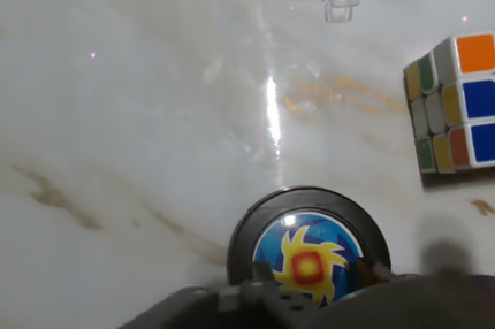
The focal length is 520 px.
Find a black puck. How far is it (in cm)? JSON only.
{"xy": [307, 231], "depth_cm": 23.4}
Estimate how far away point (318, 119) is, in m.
0.267
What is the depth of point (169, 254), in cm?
26.5
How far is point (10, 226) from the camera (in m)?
0.269
